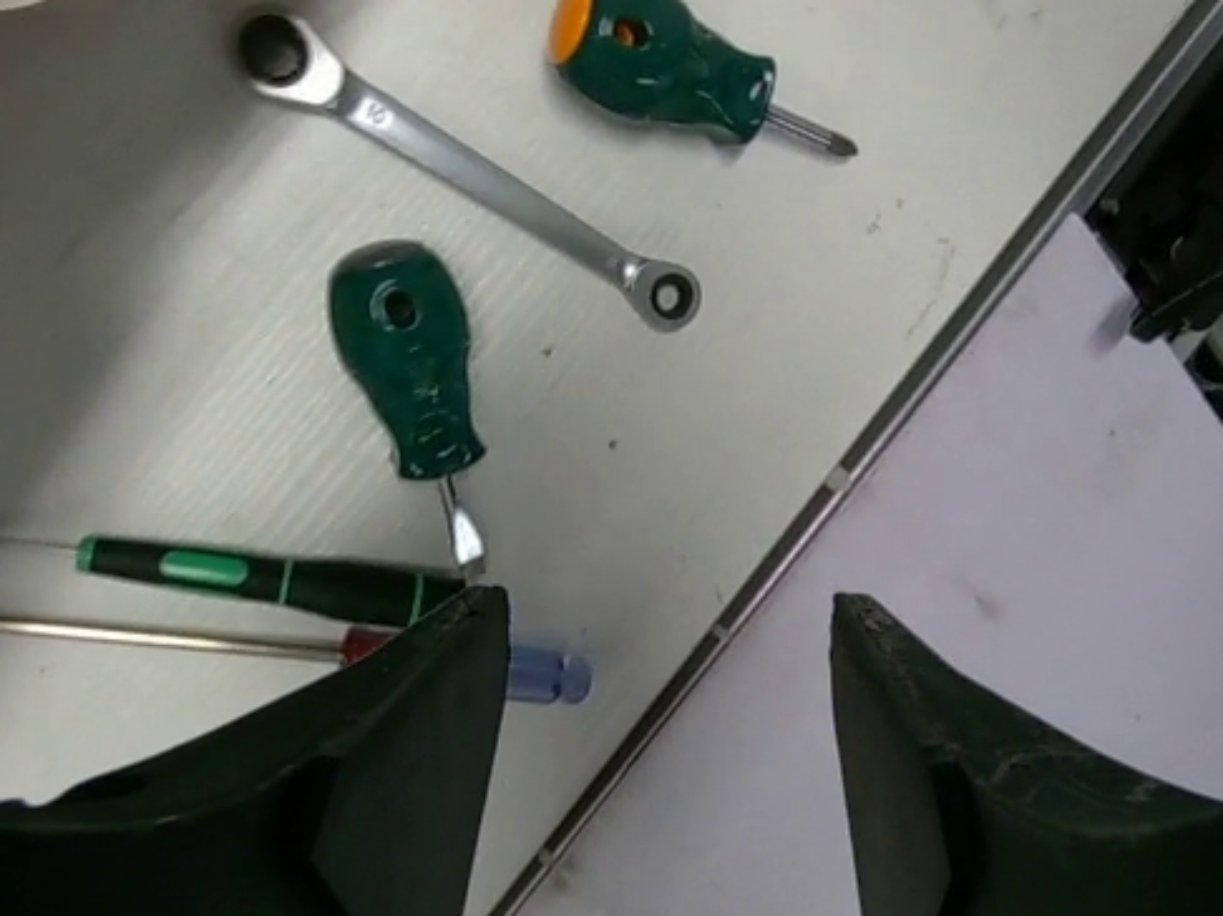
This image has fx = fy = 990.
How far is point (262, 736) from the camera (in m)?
0.089
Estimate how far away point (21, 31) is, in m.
0.223
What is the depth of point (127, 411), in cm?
25.0
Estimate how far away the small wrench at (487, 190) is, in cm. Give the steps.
True size ≈ 13.6 cm
Edge pixels: (241, 31), (689, 321)
Apparent size = √((689 − 241)² + (321 − 31)²) = 534 px
Depth = focal length × true size ÷ apparent size = 990 × 13.6 ÷ 534 = 25.2 cm
